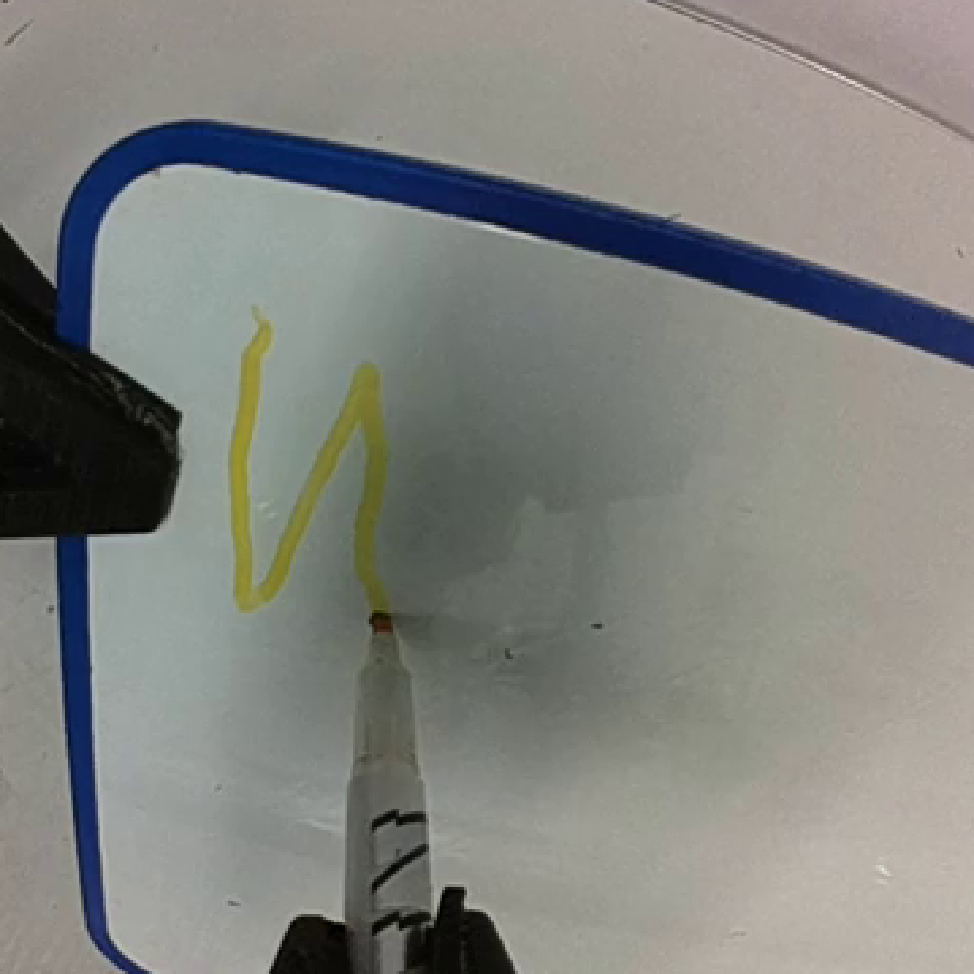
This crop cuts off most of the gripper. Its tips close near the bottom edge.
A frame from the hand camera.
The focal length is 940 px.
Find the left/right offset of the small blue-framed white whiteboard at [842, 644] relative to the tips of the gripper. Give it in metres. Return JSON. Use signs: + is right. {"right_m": 0.068}
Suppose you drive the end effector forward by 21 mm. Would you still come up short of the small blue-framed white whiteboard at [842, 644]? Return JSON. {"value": true}
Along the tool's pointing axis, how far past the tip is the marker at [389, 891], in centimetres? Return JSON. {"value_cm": 0.5}
